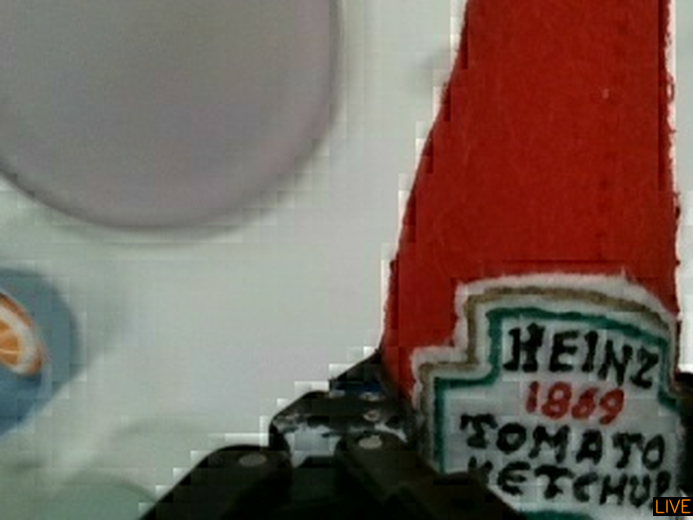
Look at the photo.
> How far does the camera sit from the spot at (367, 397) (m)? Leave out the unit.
0.129
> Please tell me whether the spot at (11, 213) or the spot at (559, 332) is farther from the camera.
spot at (11, 213)
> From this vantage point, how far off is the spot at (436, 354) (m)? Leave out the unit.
0.125
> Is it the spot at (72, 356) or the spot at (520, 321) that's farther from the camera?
spot at (72, 356)
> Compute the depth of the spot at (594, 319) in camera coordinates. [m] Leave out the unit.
0.119
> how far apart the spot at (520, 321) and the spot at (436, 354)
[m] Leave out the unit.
0.017
